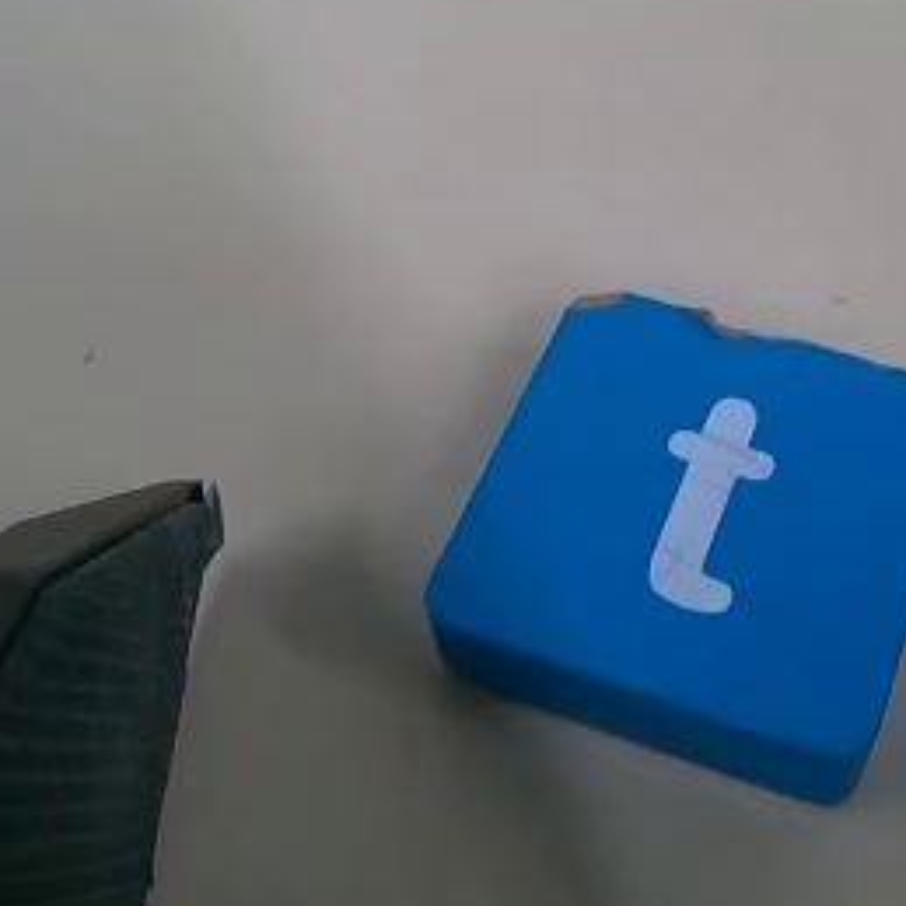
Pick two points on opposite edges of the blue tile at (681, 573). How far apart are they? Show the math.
Real size ~ 3.1 cm
Opposite edges: (627, 736), (760, 337)
Apparent size = sqrt((760 - 627)**2 + (736 - 337)**2) = 421 px
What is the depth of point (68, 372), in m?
0.115
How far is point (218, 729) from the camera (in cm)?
9.9
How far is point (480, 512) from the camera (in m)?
0.095
